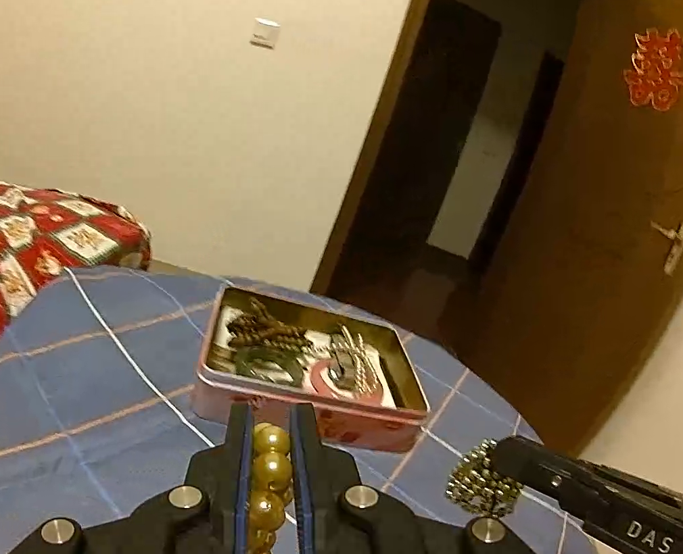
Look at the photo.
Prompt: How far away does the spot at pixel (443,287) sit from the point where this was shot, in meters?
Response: 2.987 meters

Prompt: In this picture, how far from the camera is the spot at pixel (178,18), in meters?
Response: 1.166 meters

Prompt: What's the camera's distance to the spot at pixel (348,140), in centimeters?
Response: 143.5 centimeters

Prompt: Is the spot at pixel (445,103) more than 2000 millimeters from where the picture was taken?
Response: yes

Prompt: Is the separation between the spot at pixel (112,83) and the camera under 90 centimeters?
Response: no

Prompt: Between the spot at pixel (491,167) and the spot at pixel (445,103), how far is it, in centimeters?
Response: 63.6 centimeters

